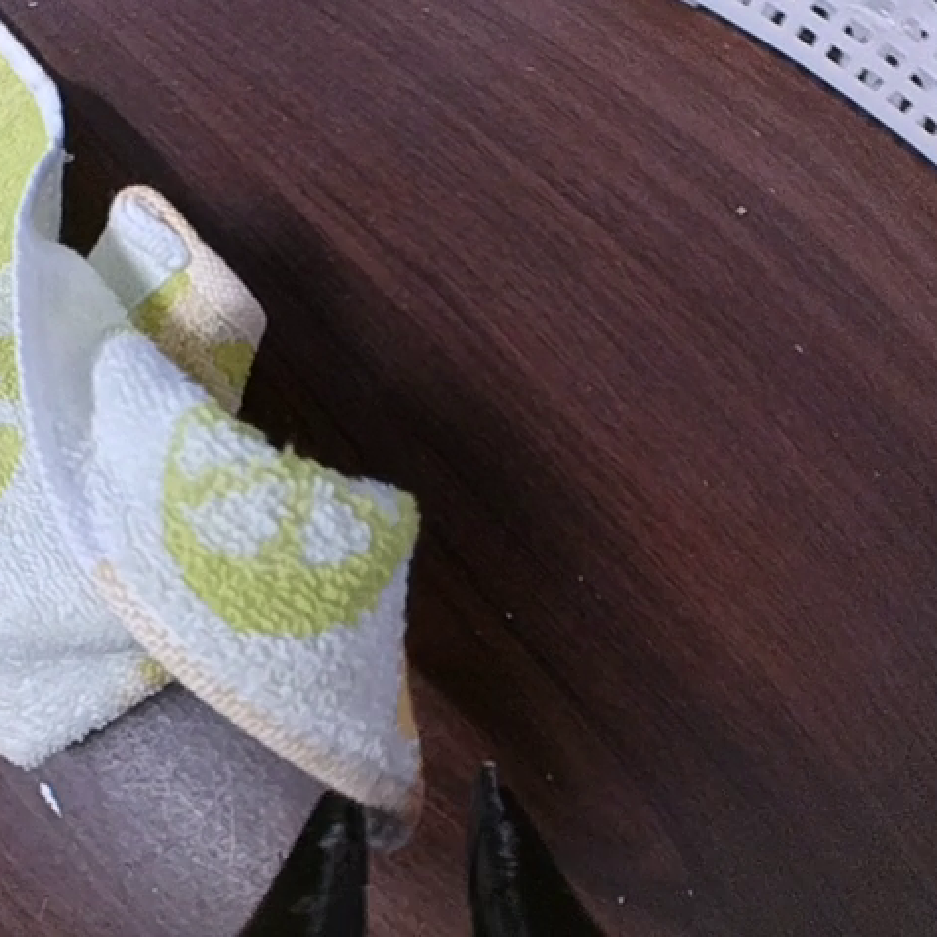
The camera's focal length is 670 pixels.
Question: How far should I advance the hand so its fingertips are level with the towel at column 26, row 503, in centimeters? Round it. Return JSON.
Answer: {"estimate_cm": 3}

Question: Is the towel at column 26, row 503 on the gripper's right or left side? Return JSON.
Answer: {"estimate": "left"}

